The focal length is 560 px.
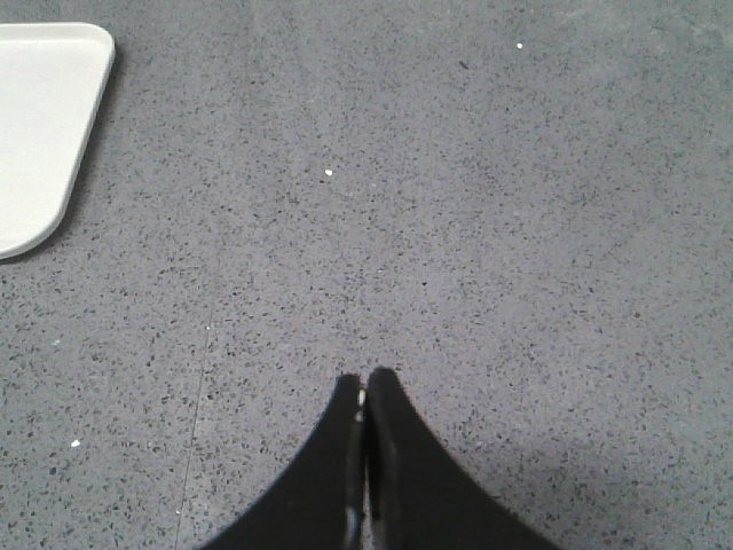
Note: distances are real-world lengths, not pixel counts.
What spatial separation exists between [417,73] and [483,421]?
0.890 feet

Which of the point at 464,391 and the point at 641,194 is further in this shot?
the point at 641,194

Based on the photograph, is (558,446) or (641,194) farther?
(641,194)

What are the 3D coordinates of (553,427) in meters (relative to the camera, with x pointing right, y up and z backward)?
(0.093, -0.081, -0.278)

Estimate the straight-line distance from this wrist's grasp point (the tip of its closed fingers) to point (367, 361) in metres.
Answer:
0.180

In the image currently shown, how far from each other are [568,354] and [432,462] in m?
0.244

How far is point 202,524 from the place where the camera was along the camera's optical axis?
0.250 m

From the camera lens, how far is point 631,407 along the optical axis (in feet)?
0.935

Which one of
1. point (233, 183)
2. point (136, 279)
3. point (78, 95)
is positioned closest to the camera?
point (136, 279)

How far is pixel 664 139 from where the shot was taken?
0.397 metres

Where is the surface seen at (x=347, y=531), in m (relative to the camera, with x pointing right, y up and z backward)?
(-0.002, -0.030, -0.063)

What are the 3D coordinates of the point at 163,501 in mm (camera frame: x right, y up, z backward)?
(-90, -107, -255)

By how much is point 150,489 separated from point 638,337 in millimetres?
258

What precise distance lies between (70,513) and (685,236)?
0.364 metres

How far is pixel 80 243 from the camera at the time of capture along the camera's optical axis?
0.335 m

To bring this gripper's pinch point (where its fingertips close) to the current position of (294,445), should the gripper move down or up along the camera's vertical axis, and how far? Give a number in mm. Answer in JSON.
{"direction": "down", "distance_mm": 56}

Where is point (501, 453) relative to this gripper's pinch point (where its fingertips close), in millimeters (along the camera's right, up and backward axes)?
(63, -59, -154)

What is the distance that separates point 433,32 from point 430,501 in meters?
0.453

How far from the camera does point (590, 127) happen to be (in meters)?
0.402

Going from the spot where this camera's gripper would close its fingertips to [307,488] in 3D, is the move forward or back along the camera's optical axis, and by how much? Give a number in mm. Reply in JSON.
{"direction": "back", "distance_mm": 43}

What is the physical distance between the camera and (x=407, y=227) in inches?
13.68

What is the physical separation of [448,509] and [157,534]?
0.224 metres

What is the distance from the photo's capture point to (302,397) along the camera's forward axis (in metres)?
0.284

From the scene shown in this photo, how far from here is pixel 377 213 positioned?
35.3 centimetres

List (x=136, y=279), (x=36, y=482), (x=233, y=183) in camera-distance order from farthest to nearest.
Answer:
(x=233, y=183), (x=136, y=279), (x=36, y=482)

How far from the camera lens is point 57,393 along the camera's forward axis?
28.3cm

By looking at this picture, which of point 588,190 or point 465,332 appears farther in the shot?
point 588,190
